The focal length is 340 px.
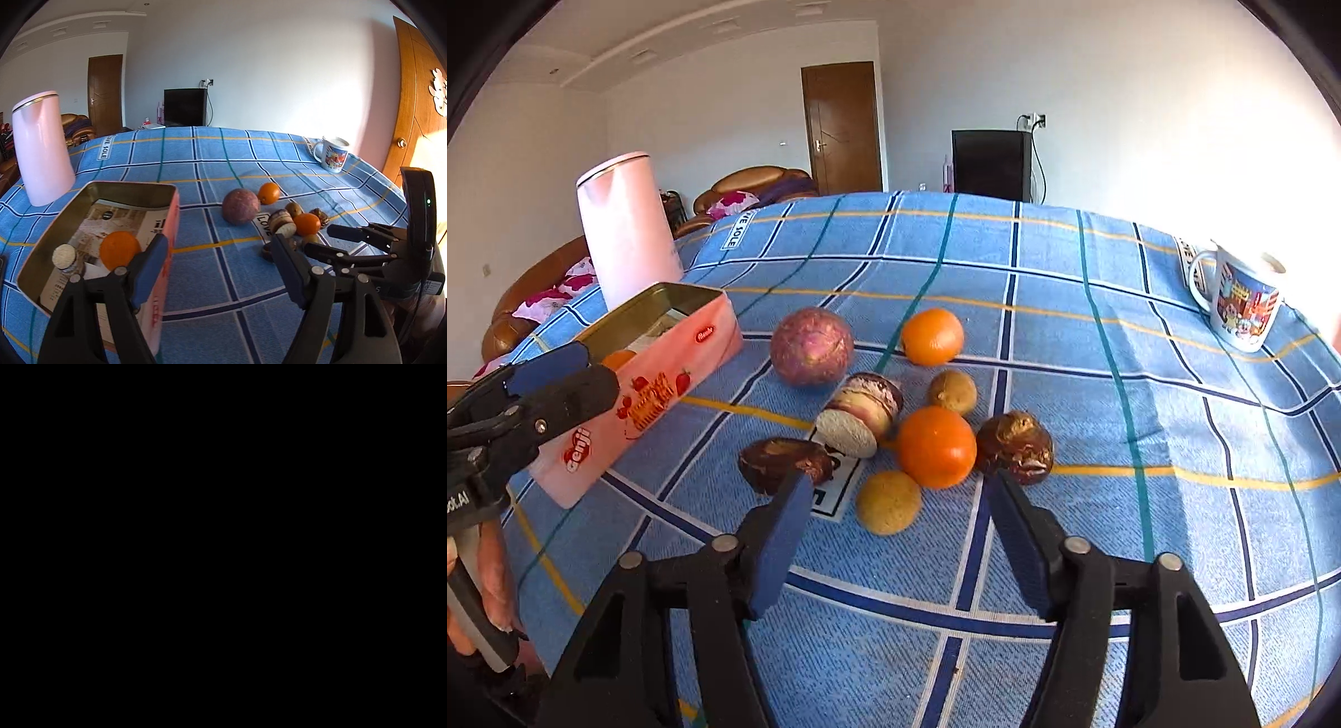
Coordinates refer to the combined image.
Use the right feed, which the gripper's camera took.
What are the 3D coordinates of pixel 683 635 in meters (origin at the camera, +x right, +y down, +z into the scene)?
(-0.089, 0.103, 0.092)

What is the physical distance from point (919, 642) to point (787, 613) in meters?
0.051

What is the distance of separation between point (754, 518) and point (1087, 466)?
148 mm

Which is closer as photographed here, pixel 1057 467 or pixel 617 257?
pixel 1057 467

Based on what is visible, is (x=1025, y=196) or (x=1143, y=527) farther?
(x=1025, y=196)

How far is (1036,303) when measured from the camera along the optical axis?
27.7 centimetres

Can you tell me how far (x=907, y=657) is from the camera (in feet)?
0.307

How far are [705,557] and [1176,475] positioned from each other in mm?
201

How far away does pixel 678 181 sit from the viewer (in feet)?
9.719

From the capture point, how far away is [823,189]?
3.779m

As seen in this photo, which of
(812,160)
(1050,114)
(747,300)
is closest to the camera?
(747,300)

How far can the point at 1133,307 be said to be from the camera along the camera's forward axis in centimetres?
27.3

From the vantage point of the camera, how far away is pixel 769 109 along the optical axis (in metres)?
2.841

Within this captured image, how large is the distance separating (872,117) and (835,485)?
4676mm

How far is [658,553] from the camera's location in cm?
12.0

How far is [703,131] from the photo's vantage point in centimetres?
269.7

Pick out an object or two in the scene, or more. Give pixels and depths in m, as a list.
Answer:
- yellowish fruit (889, 502): 0.127 m
- orange (934, 446): 0.135 m

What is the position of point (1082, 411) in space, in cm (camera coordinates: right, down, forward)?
(10.4, 1.4, 17.5)
